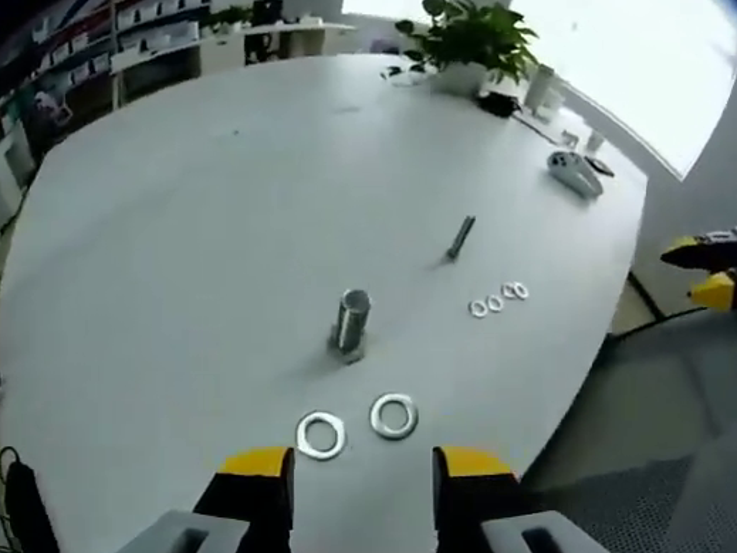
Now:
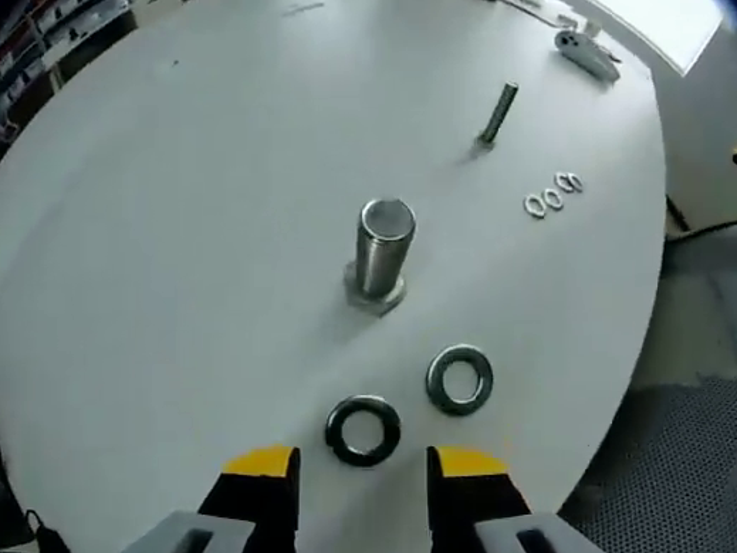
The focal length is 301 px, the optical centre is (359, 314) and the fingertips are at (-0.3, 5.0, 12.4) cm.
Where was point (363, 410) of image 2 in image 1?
[321, 423]
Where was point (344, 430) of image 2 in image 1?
[307, 434]
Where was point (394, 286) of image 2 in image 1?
[357, 345]
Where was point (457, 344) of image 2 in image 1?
[396, 393]
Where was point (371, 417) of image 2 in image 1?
[327, 428]
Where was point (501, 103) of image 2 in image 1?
[463, 229]
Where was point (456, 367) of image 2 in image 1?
[391, 407]
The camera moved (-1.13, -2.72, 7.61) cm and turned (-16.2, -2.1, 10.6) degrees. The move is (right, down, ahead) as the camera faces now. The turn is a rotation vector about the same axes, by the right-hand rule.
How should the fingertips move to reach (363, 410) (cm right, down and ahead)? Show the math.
In image 1: (321, 423)
Lens distortion: small
Without the rotation = (321, 423) rotated by (16.2, 2.1, -10.6) degrees = (346, 337)
Shift in y = 337 - 410 = -73 px
Pixels from centre = 337 - 314 = 23 px
Depth = (focal length × move down - pixels from centre × move ahead) / shift = (301 × (-2.72) - 23 × 7.61) / (-73) = (-818.72 - 175.03) / (-73) = -993.75 / (-73) = 13.6 cm
Right of the camera ≈ 0.2 cm
Down from the camera ≈ 4.5 cm
From the fingertips = (right, down, depth) - fingertips = (0.2, 4.5, 13.6) - (-0.3, 5.0, 12.4) = (0.5, -0.5, 1.2) cm
Would closing now pinch that exact spot? maybe
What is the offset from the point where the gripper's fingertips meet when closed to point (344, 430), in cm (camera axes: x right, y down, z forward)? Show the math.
In image 1: (307, 434)
Lens distortion: small
Without the rotation = (307, 434) rotated by (16.2, 2.1, -10.6) degrees = (335, 349)
Shift in y = 349 - 430 = -81 px
Pixels from centre = 349 - 314 = 35 px
Depth = (focal length × move down - pixels from centre × move ahead) / shift = (301 × (-2.72) - 35 × 7.61) / (-81) = (-818.72 - 266.35) / (-81) = -1085.07 / (-81) = 13.4 cm
Right of the camera ≈ -0.7 cm
Down from the camera ≈ 5.4 cm
From the fingertips = (right, down, depth) - fingertips = (-0.7, 5.4, 13.4) - (-0.3, 5.0, 12.4) = (-0.4, 0.4, 1.0) cm
Would closing now pinch that exact spot? maybe
